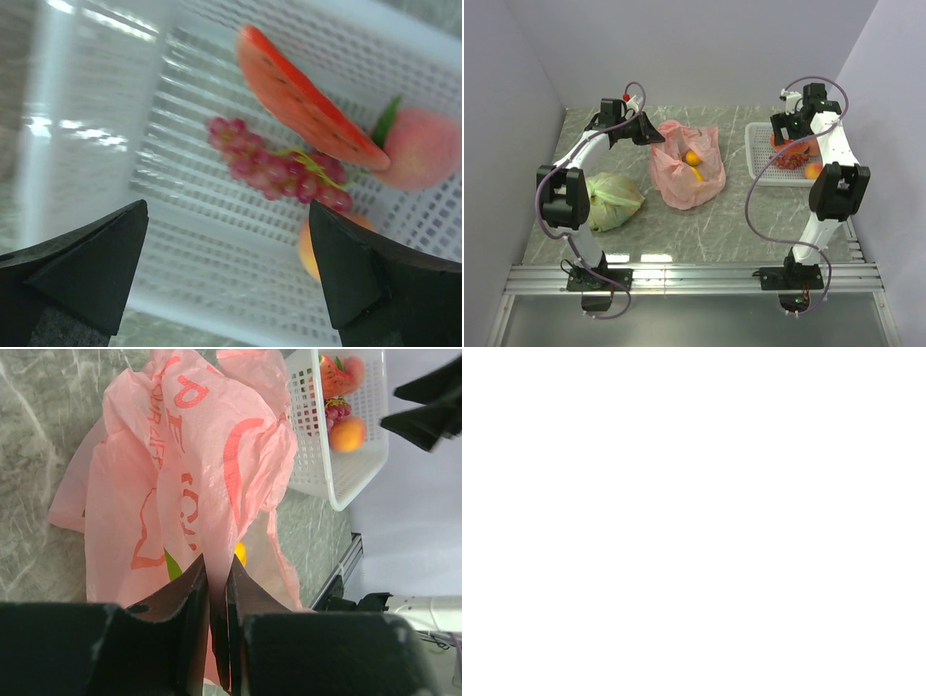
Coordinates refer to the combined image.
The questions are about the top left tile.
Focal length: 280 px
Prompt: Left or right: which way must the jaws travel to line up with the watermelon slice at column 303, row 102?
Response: right

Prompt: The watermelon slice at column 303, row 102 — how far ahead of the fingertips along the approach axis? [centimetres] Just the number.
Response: 10.1

